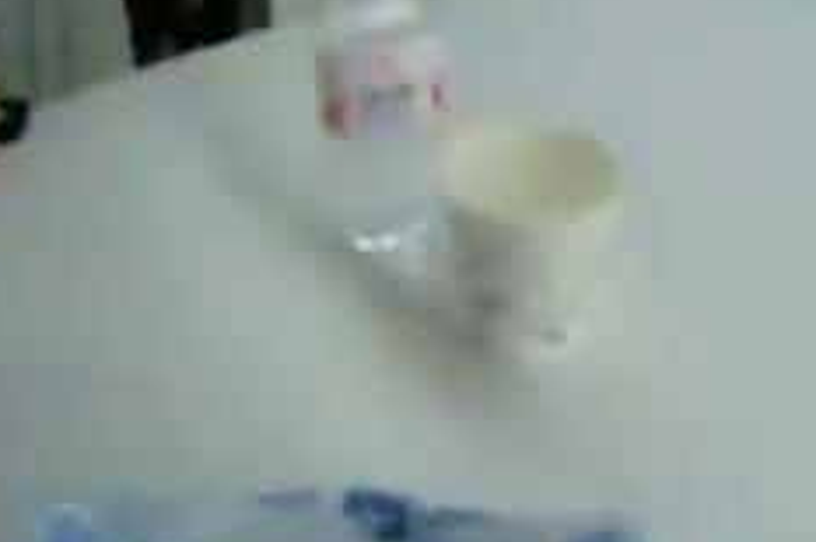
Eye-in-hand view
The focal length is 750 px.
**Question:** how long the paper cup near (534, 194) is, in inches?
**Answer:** 3.6

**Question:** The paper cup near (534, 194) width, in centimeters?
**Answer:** 5.8

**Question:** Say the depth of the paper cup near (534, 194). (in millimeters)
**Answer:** 283

